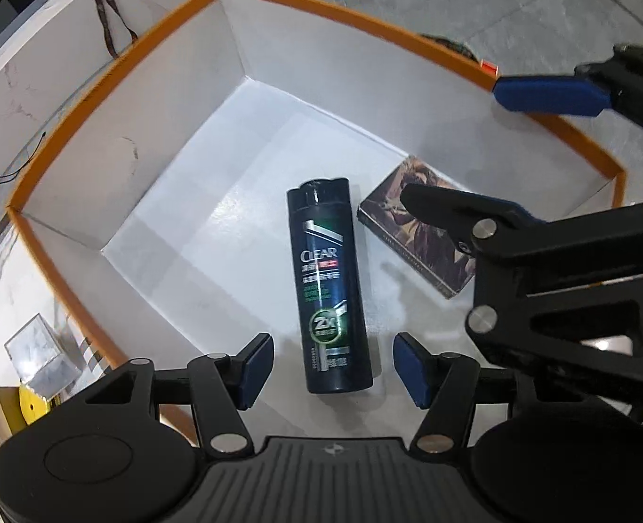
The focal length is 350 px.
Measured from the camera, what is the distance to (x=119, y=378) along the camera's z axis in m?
0.08

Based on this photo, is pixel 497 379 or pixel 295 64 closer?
pixel 497 379

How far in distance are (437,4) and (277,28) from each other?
0.92 metres

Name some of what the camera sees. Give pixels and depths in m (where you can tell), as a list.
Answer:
- yellow disc (33, 407)
- clear cube (38, 357)
- orange-rimmed box (115, 72)
- illustrated card box (419, 237): 0.194 m
- shampoo bottle (330, 287)

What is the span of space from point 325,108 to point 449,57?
0.12m

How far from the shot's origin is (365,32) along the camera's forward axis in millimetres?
165

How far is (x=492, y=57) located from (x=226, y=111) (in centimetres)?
80.3

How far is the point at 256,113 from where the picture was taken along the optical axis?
25.1 cm

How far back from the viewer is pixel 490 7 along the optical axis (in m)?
0.77

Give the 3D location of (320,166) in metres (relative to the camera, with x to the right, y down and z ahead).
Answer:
(-0.001, -0.064, 0.233)

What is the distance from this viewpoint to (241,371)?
101 millimetres

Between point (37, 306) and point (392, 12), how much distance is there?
1.02m

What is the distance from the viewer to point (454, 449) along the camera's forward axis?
0.189 feet

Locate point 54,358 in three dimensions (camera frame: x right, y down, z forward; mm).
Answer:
(-195, 70, 194)

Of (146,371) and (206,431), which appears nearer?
(206,431)

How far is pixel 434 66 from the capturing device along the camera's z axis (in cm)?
16.0

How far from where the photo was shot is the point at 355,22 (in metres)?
0.16

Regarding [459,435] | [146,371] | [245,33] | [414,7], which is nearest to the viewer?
[459,435]
